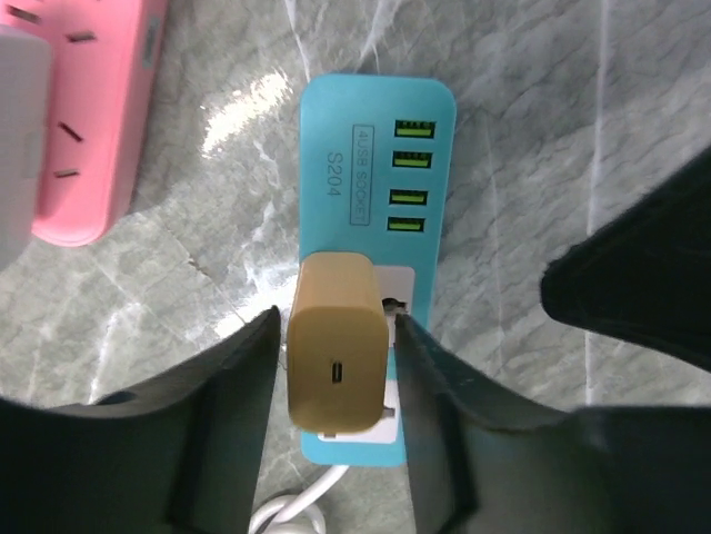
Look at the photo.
Input: If I'm facing the camera, should I look to my right or left of the pink power strip at (104, 41) to find the tan plug?
Output: left
Input: If x runs from the photo's left edge rightward, is the white adapter's x minus the tan plug's x negative?
Output: yes
Input: If the wrist rolled 180 degrees so the camera is upside down, would the white adapter show up to the right or left of the teal power strip at (376, 132)?
Output: right
Input: Because of the pink power strip at (104, 41), which side of the frame is the risky lane, right or left?
Output: left
